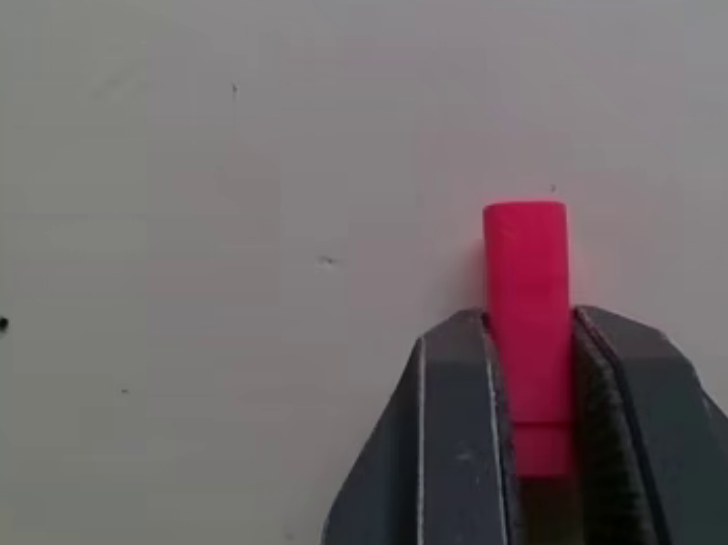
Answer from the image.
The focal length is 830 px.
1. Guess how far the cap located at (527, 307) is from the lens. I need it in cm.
Depth: 9.6 centimetres.
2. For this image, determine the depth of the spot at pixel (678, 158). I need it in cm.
It's 11.6 centimetres away.
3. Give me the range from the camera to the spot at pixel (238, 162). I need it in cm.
Maybe 12.3 centimetres.
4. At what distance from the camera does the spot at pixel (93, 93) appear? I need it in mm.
The depth is 127 millimetres.
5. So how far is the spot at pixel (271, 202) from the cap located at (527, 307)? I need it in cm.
Looks like 4.3 centimetres.
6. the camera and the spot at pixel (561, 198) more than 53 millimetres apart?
Yep
